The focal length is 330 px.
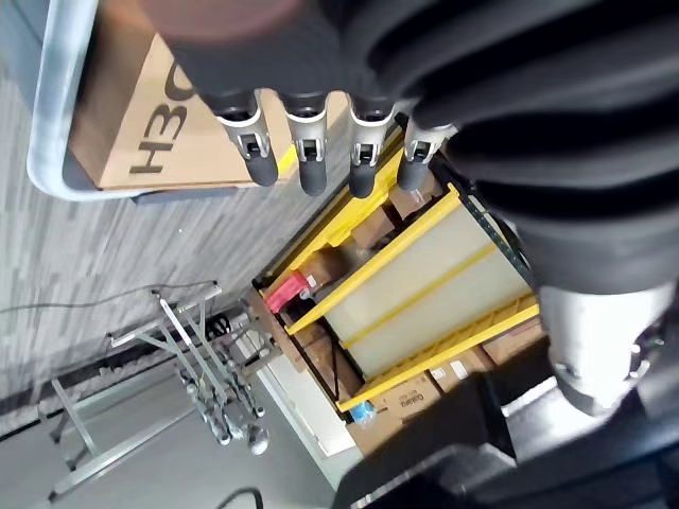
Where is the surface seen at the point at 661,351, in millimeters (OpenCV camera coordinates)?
(134, 32, 140)

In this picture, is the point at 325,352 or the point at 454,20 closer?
the point at 454,20

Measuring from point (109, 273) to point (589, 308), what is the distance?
1.634 m

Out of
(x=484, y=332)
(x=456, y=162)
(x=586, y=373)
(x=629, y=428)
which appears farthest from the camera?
(x=484, y=332)

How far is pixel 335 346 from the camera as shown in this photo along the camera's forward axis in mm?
2678

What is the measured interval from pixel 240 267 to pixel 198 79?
83.75 inches

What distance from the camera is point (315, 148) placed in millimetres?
155

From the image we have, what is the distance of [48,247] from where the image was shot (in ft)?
3.467

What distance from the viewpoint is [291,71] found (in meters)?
0.076

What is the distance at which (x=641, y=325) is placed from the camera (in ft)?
0.271

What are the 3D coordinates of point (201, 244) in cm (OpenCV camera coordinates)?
(-69.0, -14.6, 158.1)

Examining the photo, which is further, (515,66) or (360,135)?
(360,135)

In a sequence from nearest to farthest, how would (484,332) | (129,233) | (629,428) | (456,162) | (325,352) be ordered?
1. (456,162)
2. (629,428)
3. (129,233)
4. (484,332)
5. (325,352)

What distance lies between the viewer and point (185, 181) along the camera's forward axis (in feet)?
1.464

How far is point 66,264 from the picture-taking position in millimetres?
1168

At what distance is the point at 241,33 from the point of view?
0.216ft

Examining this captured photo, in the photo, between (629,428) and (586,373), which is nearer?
(586,373)

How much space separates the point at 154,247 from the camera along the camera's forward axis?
1.385 metres

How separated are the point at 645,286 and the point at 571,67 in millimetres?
49

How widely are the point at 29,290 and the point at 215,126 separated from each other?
1243mm

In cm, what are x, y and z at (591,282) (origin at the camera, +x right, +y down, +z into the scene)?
(5.1, 0.2, 6.9)

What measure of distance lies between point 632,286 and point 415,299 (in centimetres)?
223.3
